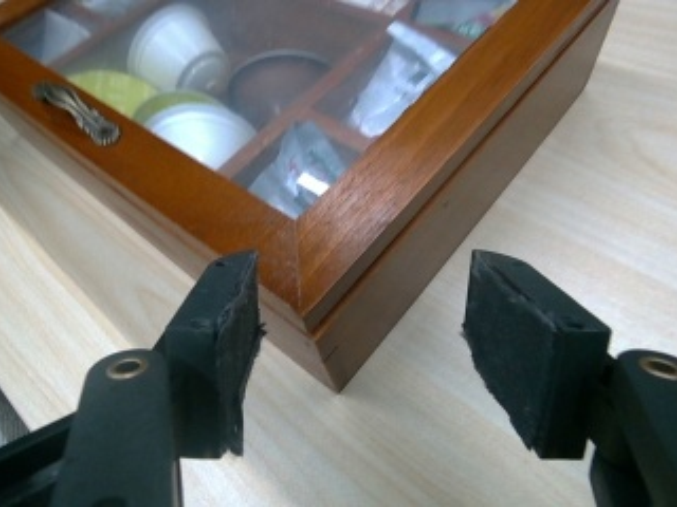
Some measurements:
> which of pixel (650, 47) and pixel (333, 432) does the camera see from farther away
pixel (650, 47)
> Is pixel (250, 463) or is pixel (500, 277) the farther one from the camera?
pixel (250, 463)
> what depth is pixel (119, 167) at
about 154 mm
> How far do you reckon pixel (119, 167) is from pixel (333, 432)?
about 116 mm
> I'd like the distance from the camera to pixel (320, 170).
about 154 mm
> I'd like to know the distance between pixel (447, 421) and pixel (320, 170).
about 94 mm
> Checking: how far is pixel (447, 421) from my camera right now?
about 155 mm
